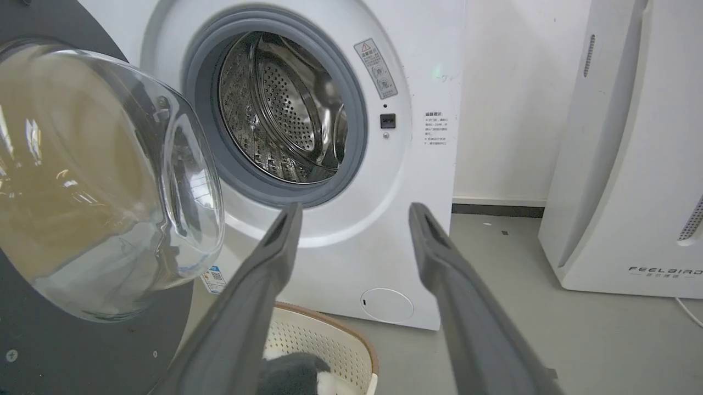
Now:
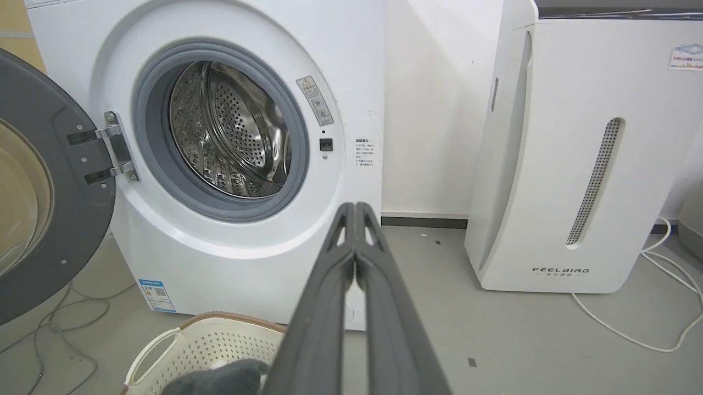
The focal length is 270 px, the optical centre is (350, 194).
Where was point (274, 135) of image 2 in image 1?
[323, 117]
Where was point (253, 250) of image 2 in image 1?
[306, 238]
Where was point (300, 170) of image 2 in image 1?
[357, 151]
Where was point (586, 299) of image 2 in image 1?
[694, 305]
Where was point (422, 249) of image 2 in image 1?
[485, 240]
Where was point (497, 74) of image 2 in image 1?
[593, 30]
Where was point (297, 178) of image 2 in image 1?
[353, 160]
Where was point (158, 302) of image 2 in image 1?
[215, 286]
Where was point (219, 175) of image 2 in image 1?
[270, 160]
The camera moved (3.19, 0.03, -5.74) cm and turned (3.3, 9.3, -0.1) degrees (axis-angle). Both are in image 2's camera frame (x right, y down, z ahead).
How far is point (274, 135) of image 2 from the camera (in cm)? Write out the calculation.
Same point in image 1: (323, 117)
Lens distortion: small
With the camera's turn undone = (323, 117) rotated by (-3.3, -9.3, 0.1) degrees = (278, 131)
Disparity in x = 278 − 274 = 4 px, too small to triangulate
Depth by eye ≈ 86.4 cm
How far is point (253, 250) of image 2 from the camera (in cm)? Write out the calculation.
Same point in image 1: (306, 238)
Lens distortion: small
With the camera's turn undone = (306, 238) rotated by (-3.3, -9.3, 0.1) degrees = (258, 256)
Disparity in y = 256 − 250 = 6 px, too small to triangulate
Depth by eye ≈ 58.2 cm
